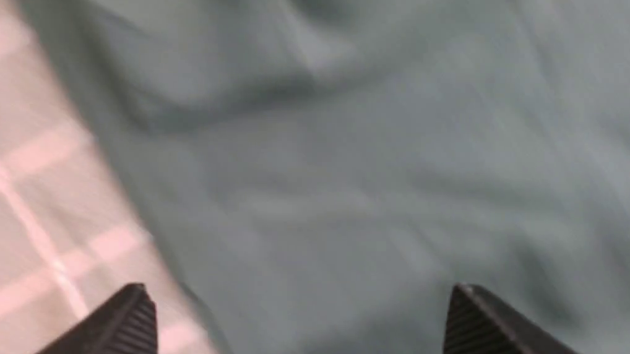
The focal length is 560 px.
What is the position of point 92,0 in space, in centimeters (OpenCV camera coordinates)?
(-7.5, -5.9, 18.6)

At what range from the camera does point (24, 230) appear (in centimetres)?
20.0

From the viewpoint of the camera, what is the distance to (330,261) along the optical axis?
0.192m

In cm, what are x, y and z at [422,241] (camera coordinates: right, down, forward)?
(3.6, 2.2, 18.8)

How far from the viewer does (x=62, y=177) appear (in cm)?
19.6

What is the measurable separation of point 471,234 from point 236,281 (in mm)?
82

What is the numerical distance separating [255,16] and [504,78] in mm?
81

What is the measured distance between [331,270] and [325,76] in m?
0.066

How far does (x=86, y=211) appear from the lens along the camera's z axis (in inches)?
7.75

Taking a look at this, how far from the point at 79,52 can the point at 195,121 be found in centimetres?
4.5

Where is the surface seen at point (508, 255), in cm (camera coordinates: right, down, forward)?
(6.3, 2.6, 18.5)

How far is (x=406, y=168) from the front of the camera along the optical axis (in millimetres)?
184

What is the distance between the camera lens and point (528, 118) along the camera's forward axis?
17.6 cm

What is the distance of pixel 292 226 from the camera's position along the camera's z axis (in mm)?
191

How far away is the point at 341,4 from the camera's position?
178 millimetres

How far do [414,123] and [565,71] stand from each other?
4.6 centimetres

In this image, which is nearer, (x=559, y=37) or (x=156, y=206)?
(x=559, y=37)

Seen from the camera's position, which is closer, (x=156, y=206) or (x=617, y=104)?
(x=617, y=104)

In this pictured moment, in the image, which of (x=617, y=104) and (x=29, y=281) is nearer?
(x=617, y=104)

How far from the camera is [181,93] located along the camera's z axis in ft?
0.616

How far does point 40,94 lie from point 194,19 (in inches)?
2.41
